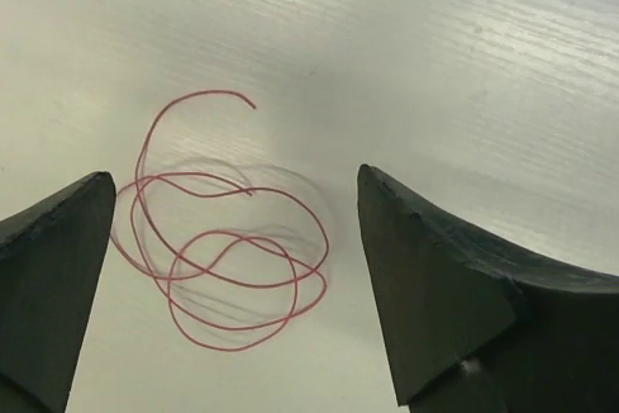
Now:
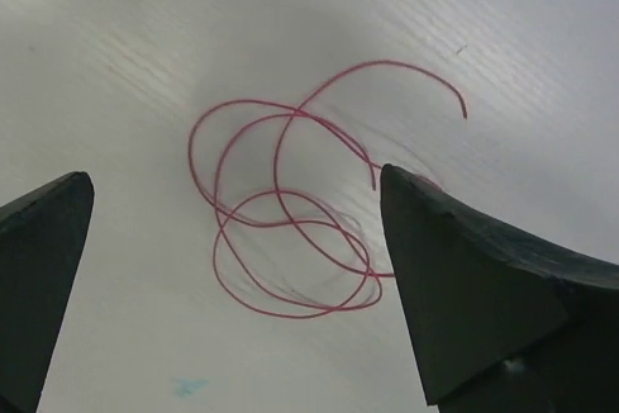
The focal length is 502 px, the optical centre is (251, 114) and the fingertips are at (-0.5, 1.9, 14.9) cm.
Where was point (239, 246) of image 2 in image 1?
[188, 301]
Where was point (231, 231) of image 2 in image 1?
[176, 291]
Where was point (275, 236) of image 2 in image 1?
[213, 281]
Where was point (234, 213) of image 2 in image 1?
[171, 274]
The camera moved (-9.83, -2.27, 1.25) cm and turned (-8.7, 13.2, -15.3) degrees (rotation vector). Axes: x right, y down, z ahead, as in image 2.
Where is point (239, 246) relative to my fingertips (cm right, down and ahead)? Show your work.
Same point in image 1: (188, 301)
Lens distortion: small
Without the rotation = (188, 301) rotated by (8.7, -13.2, 15.3) degrees = (32, 189)
Shift in x = 32 - 239 = -207 px
Pixels from centre = 32 - 251 = -219 px
Depth = (focal length × move right - pixels from centre × move ahead) / shift = (502 × (-9.83) - (-219) × 1.25) / (-207) = (-4934.66 - (-273.75)) / (-207) = -4660.91 / (-207) = 22.5 cm
Right of the camera = (x - centre x) × depth / focal length = (239 - 251) × 22.5 / 502 = -0.5 cm
Down from the camera = (y - centre y) × depth / focal length = (246 - 114) × 22.5 / 502 = 5.9 cm
From the fingertips = (right, down, depth) - fingertips = (-0.5, 5.9, 22.5) - (-0.5, 1.9, 14.9) = (0.0, 4.0, 7.6) cm
Between the fingers? no
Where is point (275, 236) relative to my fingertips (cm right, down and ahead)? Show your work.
Same point in image 1: (213, 281)
Lens distortion: small
Without the rotation = (213, 281) rotated by (8.7, -13.2, 15.3) degrees = (63, 175)
Shift in x = 63 - 275 = -212 px
Pixels from centre = 63 - 251 = -188 px
Depth = (focal length × move right - pixels from centre × move ahead) / shift = (502 × (-9.83) - (-188) × 1.25) / (-212) = (-4934.66 - (-235)) / (-212) = -4699.66 / (-212) = 22.2 cm
Right of the camera = (x - centre x) × depth / focal length = (275 - 251) × 22.2 / 502 = 1.1 cm
Down from the camera = (y - centre y) × depth / focal length = (236 - 114) × 22.2 / 502 = 5.4 cm
From the fingertips = (right, down, depth) - fingertips = (1.1, 5.4, 22.2) - (-0.5, 1.9, 14.9) = (1.6, 3.5, 7.3) cm
Between the fingers? no
